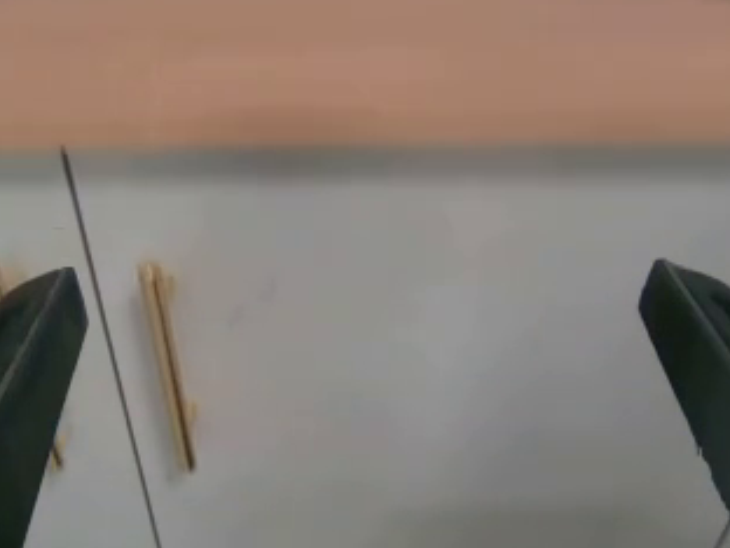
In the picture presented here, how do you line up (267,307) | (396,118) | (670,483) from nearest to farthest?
(396,118), (267,307), (670,483)

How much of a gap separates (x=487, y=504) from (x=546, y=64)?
0.29 m

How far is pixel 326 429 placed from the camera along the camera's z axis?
45.7 centimetres

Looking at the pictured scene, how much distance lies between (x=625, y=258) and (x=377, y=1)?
0.21 metres

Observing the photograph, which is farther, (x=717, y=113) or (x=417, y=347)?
(x=417, y=347)

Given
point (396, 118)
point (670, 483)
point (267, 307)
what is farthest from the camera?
point (670, 483)

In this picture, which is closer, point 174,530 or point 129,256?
point 129,256

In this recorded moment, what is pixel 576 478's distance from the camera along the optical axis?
1.612 feet

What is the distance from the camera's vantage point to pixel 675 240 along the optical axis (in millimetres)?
381

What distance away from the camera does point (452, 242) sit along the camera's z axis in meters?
0.38

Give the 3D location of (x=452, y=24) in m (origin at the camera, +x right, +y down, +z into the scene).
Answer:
(0.045, -0.131, 0.416)

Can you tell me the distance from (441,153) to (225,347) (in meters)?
0.16

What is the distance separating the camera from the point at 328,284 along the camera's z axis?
1.280ft

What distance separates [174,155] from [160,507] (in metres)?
0.27

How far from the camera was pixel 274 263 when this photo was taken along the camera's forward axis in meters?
0.38

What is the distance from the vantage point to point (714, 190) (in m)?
0.36

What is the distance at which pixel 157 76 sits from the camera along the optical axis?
346 millimetres

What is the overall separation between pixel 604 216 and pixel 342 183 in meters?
0.13

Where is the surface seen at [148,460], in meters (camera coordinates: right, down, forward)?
(-0.139, 0.119, 0.471)

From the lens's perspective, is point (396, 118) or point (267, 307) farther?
point (267, 307)

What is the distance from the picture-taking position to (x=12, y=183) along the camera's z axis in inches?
13.74

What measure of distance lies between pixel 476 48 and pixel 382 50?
46 millimetres

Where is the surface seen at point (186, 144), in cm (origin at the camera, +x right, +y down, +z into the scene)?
(-7.9, -5.7, 33.4)
